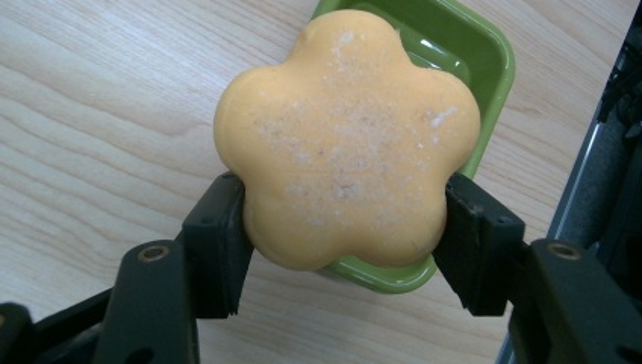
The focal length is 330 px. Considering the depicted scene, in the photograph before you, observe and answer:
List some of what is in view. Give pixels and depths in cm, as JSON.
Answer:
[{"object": "flower-shaped orange soap", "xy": [345, 135], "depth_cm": 7.1}, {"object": "green soap dish", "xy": [485, 61], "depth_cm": 15.9}]

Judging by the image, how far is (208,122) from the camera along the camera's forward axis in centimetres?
15.8

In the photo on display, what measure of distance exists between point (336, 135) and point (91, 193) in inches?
5.18

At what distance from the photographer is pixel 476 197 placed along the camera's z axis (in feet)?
0.26

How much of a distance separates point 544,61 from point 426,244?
0.19m

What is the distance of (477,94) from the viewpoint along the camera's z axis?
0.523 ft

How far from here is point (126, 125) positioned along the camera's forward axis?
151mm

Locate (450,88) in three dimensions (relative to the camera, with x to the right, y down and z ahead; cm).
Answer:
(2.9, -2.1, 7.3)

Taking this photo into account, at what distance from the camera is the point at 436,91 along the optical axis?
2.85 inches

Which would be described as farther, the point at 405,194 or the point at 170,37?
the point at 170,37

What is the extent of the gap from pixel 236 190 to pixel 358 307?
116 mm

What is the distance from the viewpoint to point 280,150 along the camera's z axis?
71 millimetres

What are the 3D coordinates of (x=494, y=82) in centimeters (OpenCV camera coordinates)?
(8.1, -4.6, 15.3)

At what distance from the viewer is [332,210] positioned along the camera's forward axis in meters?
0.07

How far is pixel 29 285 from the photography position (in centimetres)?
14.1

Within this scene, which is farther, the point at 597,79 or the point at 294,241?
the point at 597,79

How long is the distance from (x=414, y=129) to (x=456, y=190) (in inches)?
0.82
